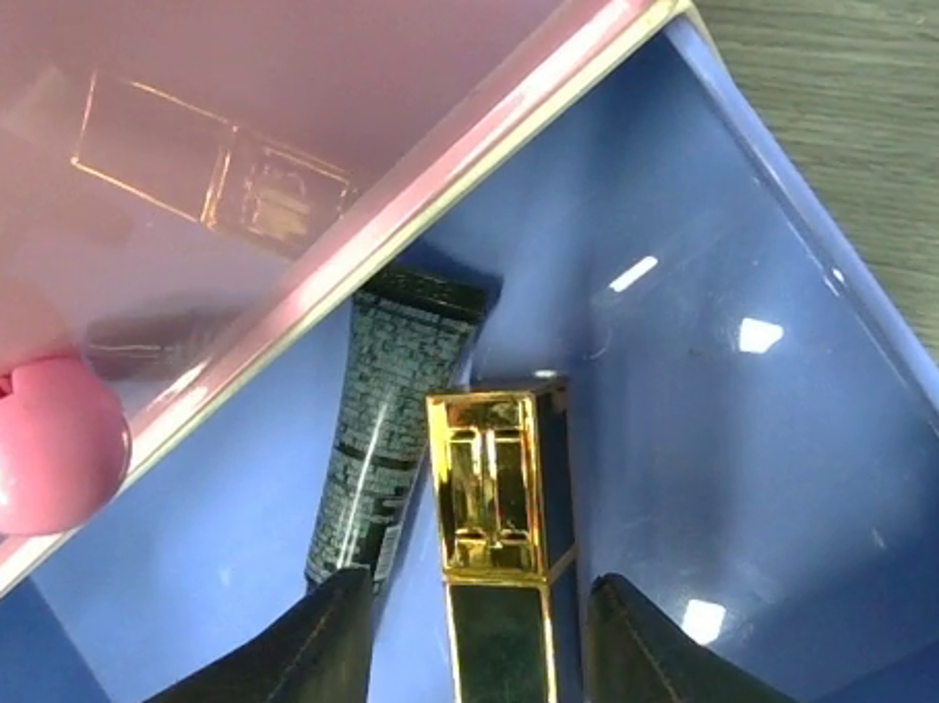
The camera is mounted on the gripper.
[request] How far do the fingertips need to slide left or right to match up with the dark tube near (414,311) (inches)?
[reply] left by 0.5 inches
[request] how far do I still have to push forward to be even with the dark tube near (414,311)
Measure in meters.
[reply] around 0.062 meters
